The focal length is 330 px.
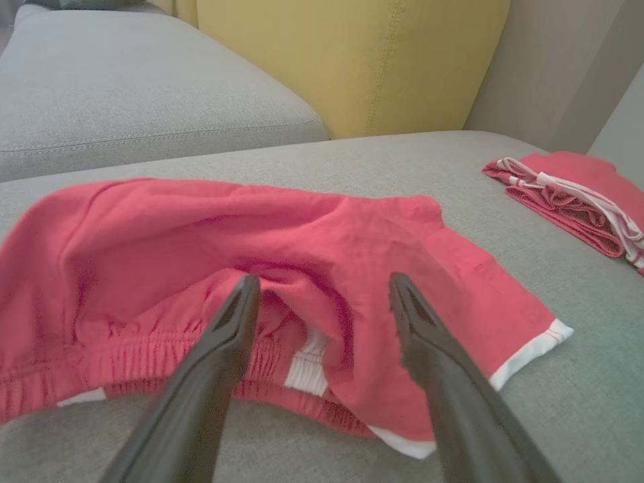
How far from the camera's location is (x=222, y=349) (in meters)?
0.07

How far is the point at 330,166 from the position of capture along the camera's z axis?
0.36m

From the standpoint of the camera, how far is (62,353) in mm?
127

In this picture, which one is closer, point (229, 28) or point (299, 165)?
point (299, 165)

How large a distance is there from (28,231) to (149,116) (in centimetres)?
44.8

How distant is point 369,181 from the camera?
34.2cm

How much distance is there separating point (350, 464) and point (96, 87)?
62.5 cm

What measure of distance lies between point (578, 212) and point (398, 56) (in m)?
0.39

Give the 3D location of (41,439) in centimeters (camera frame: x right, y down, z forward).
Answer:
(-12.1, 8.5, 13.1)

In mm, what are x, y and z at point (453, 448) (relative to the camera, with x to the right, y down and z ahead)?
(25, 40, 60)

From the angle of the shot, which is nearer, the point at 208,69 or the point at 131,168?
the point at 131,168

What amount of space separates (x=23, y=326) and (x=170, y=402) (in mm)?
101

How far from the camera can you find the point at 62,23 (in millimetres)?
894

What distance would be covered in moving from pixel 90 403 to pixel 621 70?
3.176 ft

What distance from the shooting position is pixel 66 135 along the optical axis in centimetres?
43.7

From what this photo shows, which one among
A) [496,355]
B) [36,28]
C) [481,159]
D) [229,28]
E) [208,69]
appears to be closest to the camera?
[496,355]

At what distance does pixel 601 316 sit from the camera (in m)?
0.24

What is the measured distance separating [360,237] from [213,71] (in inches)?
26.62

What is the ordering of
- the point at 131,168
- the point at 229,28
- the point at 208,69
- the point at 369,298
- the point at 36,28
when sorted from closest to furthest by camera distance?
the point at 369,298 → the point at 131,168 → the point at 208,69 → the point at 36,28 → the point at 229,28

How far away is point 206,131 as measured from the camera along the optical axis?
1.711 ft

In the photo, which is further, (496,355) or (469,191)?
(469,191)

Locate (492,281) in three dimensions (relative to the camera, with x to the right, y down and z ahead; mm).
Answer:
(125, 30, 238)

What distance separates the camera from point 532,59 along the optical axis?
64.3 centimetres
